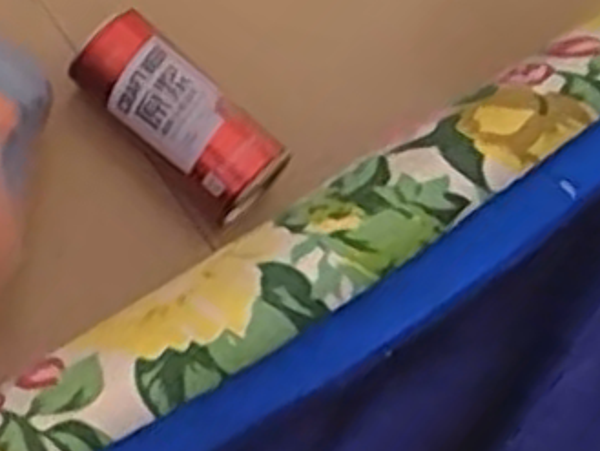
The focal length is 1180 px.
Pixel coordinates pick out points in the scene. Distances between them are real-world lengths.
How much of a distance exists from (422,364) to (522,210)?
0.275ft

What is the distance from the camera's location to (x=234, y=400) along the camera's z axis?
1.550 feet

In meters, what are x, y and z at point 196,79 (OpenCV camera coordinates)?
(-0.089, -0.123, 0.996)

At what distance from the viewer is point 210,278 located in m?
0.518

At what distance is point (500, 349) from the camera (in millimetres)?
474

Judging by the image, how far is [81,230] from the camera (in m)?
1.063

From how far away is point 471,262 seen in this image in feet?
1.643

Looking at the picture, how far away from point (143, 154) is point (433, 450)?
0.658 meters

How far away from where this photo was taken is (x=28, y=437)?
0.472 meters

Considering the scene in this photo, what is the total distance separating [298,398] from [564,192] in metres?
0.141

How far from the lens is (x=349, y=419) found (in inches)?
18.16

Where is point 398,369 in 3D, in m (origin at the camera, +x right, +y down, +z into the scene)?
(0.036, 0.055, 0.471)

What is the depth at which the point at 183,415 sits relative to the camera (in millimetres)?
471

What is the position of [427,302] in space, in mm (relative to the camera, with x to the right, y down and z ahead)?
(49, 30, 493)

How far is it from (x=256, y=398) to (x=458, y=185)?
0.434 feet

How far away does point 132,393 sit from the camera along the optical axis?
480 millimetres
